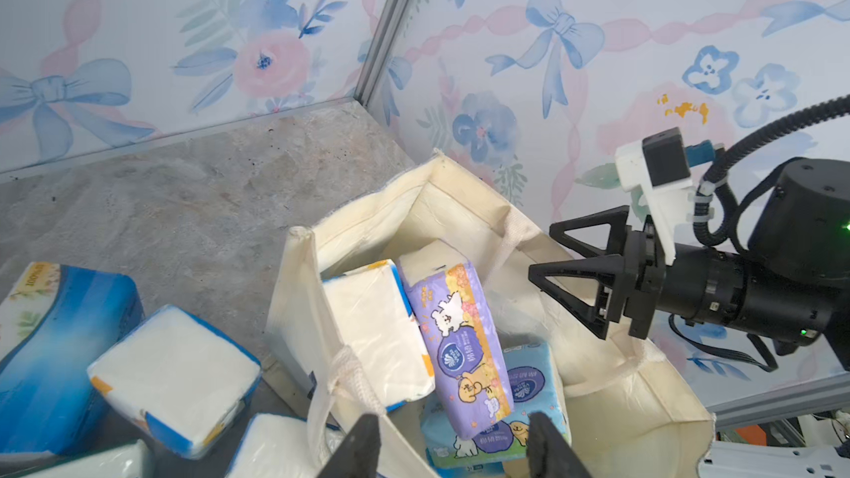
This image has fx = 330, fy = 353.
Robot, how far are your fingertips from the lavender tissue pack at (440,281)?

~15.0 cm.

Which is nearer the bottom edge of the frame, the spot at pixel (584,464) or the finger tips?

The spot at pixel (584,464).

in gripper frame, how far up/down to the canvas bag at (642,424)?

20.7 cm down.

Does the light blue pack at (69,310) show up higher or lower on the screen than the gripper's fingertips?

Higher.

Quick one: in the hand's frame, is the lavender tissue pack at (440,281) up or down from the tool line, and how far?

5.0 cm down.

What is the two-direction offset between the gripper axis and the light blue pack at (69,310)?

31.1 cm left, then 8.3 cm down.

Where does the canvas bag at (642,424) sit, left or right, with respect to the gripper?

Right.

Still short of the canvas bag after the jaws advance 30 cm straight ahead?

No.

